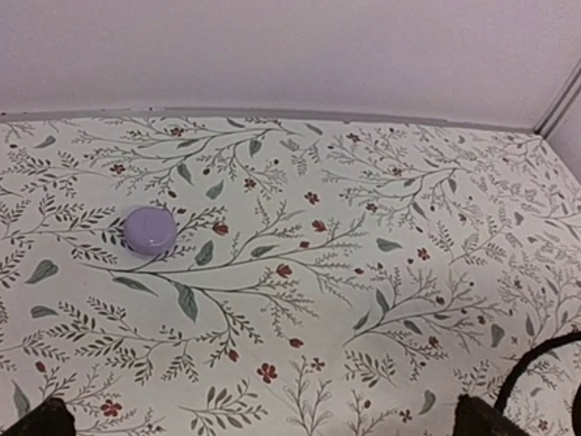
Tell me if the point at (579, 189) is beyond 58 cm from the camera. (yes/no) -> yes
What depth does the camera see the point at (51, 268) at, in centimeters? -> Estimated at 34.6 cm.
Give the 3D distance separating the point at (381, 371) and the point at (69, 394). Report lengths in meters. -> Estimated: 0.263 m.
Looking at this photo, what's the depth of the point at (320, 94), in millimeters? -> Depth: 606 mm.
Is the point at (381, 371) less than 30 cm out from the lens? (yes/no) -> no
